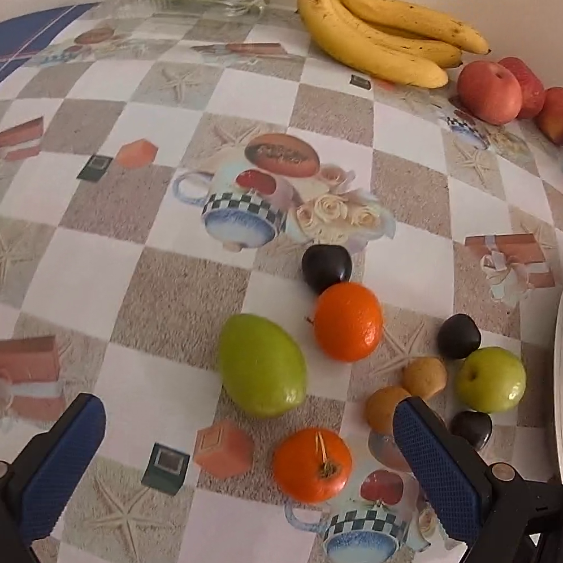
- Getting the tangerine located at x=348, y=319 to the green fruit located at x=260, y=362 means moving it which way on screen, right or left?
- left
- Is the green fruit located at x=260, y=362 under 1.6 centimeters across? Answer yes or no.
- no
